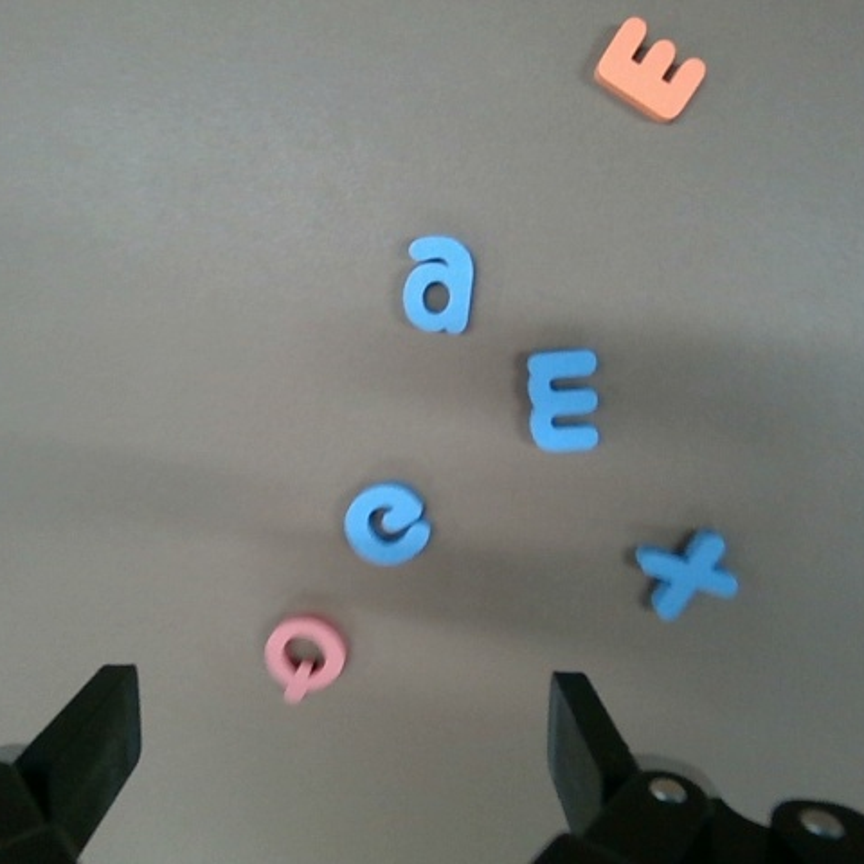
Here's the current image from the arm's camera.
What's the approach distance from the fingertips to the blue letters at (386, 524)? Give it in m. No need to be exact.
0.11
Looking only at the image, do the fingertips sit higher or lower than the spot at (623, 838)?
higher
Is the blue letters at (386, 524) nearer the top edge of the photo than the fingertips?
yes
